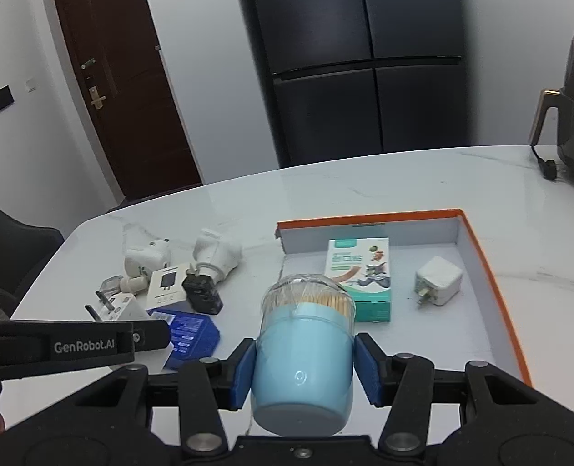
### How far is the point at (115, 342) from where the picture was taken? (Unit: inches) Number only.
5.0

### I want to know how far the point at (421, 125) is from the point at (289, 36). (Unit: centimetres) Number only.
66.4

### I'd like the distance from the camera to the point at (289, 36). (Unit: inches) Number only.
46.0

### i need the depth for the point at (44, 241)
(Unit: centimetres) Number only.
124.5

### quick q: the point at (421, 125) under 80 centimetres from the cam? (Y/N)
N

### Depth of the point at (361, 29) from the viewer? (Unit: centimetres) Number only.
114.0

